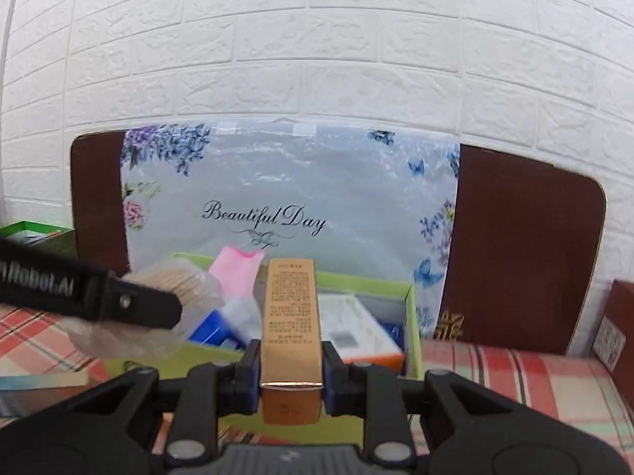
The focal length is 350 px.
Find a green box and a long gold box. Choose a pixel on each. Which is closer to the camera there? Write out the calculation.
Green box: at (413, 335), depth ≈ 26.3 cm
Long gold box: at (290, 329), depth ≈ 13.0 cm
Depths: 13.0 < 26.3
Closer: long gold box
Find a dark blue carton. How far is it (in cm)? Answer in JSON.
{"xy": [22, 393], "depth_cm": 23.1}
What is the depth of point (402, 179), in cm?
37.5
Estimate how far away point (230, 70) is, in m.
0.421
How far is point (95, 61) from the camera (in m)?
0.485
